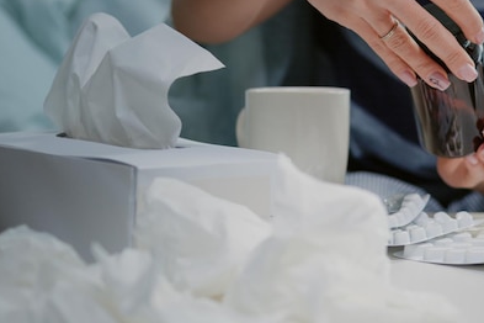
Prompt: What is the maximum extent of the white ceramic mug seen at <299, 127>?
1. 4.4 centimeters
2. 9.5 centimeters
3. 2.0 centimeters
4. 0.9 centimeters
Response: 2.

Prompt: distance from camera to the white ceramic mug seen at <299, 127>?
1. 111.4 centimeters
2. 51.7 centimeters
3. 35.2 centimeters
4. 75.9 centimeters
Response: 1.

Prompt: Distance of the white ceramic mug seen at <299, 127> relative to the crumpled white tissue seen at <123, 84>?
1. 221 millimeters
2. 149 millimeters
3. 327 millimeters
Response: 1.

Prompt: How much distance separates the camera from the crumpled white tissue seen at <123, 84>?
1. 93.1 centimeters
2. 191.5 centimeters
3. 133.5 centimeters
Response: 1.

